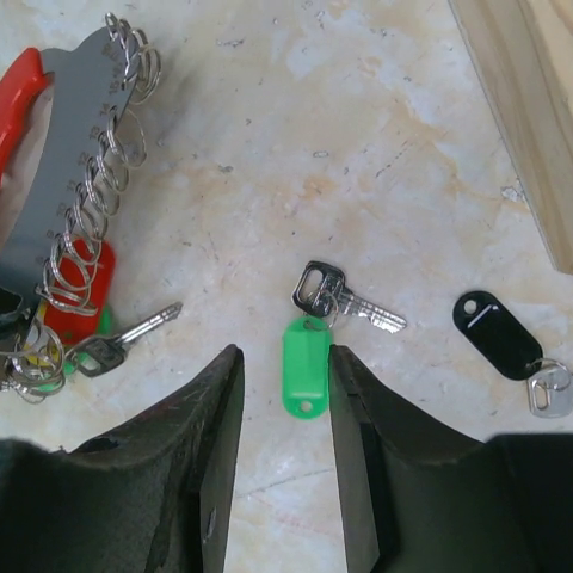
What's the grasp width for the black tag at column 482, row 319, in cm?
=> 2.1 cm
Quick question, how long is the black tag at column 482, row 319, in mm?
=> My estimate is 49 mm.
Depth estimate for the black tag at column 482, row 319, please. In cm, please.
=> Roughly 21.1 cm.
